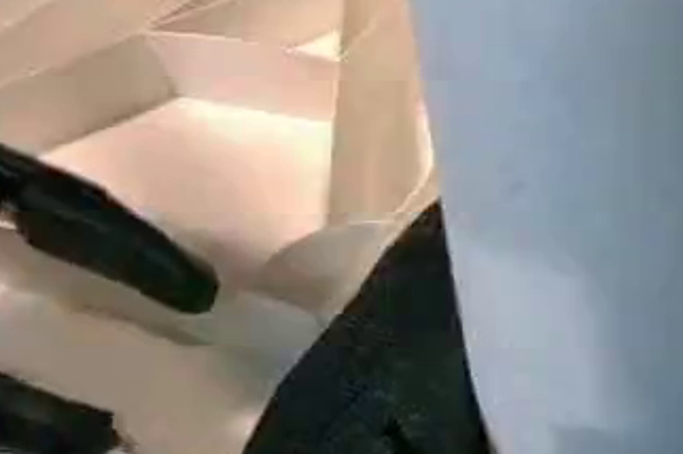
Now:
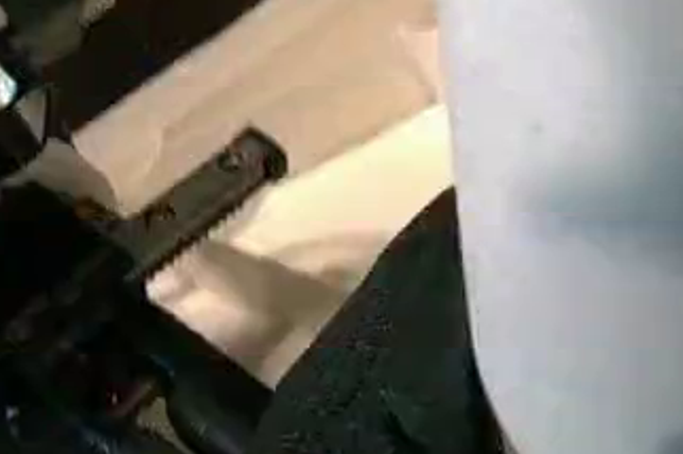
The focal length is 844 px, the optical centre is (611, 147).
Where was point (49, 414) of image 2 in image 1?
out of view
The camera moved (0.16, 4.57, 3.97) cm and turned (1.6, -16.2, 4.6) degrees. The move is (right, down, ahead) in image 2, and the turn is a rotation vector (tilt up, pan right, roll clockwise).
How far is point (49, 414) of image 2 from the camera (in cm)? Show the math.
Match in image 1: out of view, so can't triangulate
Estimated depth ~ 18.4 cm
